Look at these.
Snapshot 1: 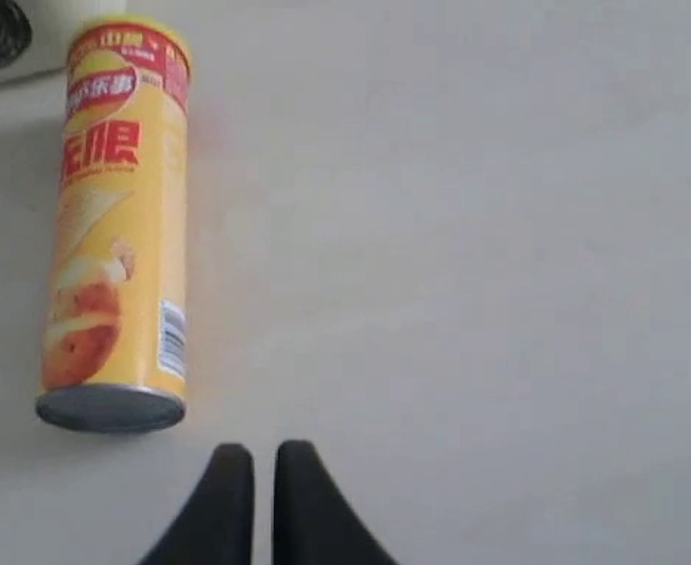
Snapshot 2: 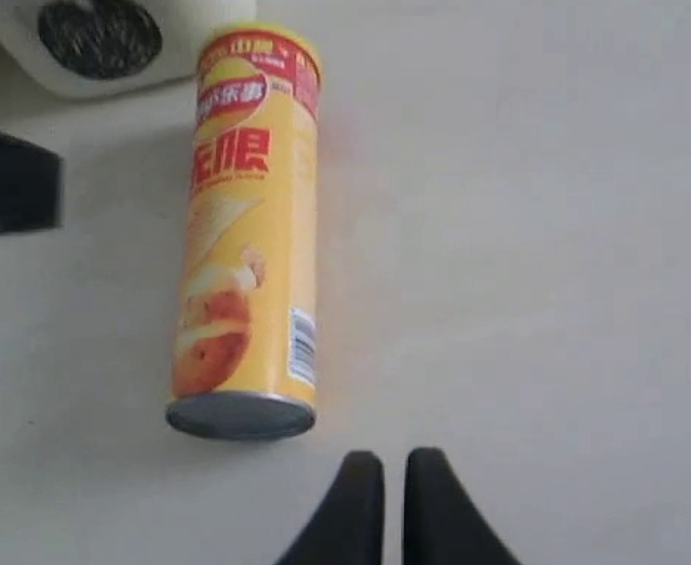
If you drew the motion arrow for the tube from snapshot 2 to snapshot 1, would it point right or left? Left
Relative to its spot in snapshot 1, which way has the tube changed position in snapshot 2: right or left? Right
